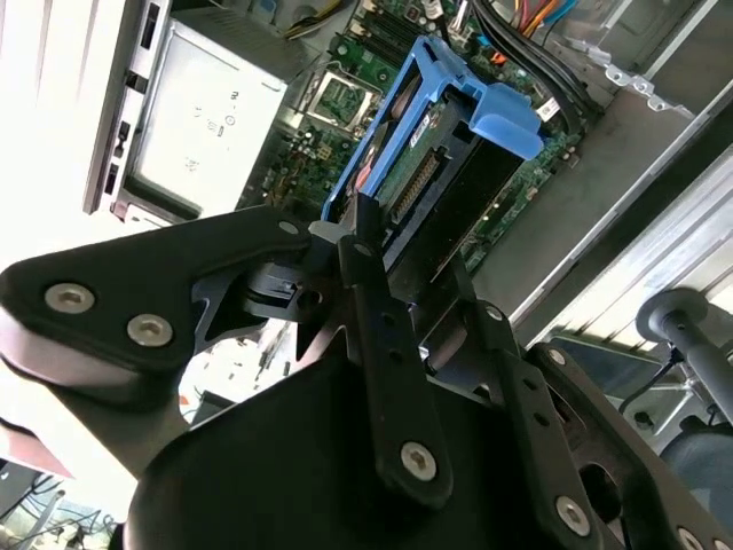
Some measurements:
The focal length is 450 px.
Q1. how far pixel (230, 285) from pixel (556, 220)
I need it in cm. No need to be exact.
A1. 37 cm.

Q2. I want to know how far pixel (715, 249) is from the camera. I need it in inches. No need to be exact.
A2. 20 in.

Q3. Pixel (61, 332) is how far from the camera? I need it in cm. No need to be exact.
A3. 6 cm.

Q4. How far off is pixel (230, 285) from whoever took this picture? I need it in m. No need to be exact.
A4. 0.10 m.

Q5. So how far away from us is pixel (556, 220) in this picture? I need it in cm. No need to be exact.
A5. 41 cm.

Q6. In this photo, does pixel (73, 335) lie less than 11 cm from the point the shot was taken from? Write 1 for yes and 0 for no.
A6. 1

